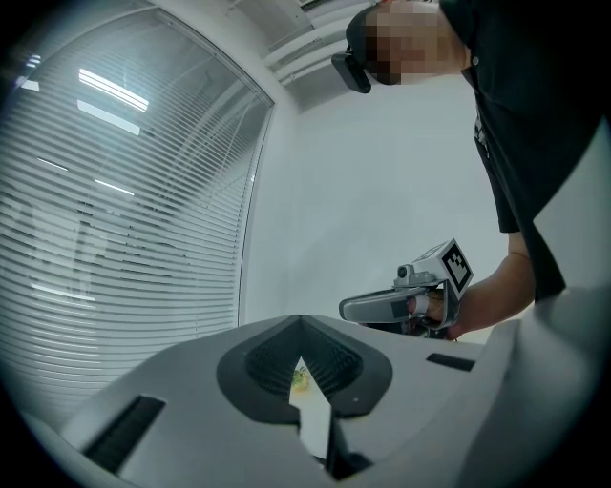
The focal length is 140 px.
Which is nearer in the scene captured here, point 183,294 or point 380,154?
point 183,294

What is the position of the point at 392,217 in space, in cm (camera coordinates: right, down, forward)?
(37.7, -11.4, 55.9)

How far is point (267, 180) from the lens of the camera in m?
0.728

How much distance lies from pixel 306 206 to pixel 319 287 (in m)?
0.426

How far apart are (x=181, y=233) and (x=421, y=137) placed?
4.075ft

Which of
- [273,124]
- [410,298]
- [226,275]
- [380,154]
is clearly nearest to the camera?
[410,298]

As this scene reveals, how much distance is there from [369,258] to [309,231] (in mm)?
313

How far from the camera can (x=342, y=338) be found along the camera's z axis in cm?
6.6

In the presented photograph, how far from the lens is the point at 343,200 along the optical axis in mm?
682

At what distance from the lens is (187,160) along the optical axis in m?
0.406

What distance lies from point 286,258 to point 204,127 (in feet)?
2.457

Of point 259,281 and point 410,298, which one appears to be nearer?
point 410,298

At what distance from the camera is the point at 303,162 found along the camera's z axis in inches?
34.61

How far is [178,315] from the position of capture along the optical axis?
0.340 metres

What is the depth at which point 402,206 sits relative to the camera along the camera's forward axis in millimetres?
554

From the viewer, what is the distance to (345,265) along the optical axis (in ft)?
1.963

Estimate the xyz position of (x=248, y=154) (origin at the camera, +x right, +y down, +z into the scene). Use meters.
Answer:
(-0.305, -0.485, 0.677)
